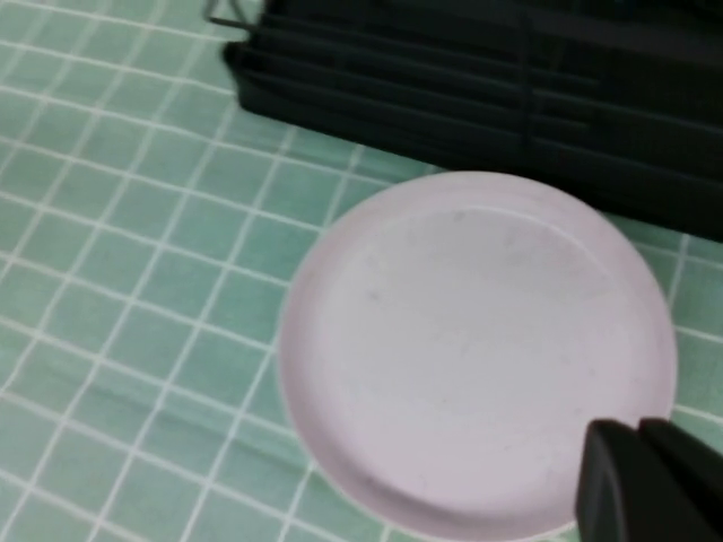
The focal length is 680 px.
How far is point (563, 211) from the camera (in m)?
0.366
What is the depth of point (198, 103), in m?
0.464
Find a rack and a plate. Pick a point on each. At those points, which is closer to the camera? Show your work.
Rack: pixel (452, 102), depth ≈ 41.8 cm
Plate: pixel (475, 351), depth ≈ 36.2 cm
Compare the depths: 36.2 < 41.8
Closer to the camera: plate
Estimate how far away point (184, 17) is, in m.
0.495
